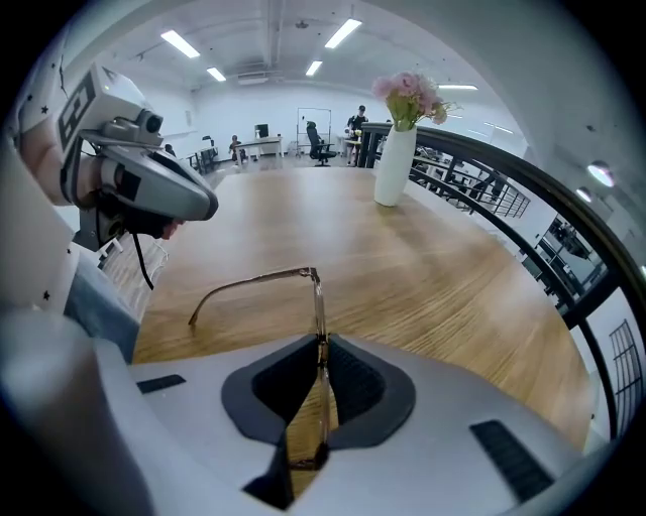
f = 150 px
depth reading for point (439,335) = 13.6 cm
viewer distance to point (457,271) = 20.6 cm
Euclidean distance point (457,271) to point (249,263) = 32.7 cm
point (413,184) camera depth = 55.1 cm
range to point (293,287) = 17.7 cm
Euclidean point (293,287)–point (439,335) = 17.8 cm
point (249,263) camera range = 20.0 cm
